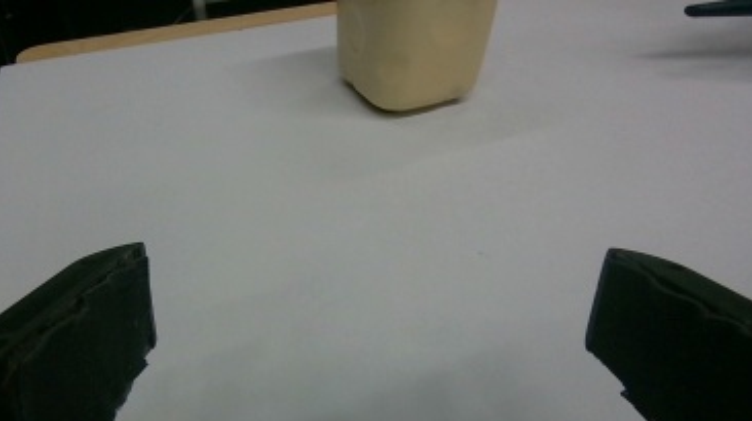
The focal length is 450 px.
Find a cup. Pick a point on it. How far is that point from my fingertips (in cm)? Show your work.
Where the fingertips would meet: at (366, 276), depth: about 11.4 cm
Cup: at (416, 52), depth: about 26.9 cm
Forward = object depth - fingertip depth = 26.9 - 11.4 = 15.5 cm
Right of the fingertips: about 4.3 cm
Down from the fingertips: about -12.5 cm
Total distance = sqrt(forward^2 + right^2 + down^2) = sqrt(15.5^2 + 4.3^2 + (-12.5)^2) = 20.4 cm
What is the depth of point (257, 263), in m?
0.212
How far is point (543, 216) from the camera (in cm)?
23.6
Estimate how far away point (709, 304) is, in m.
0.068
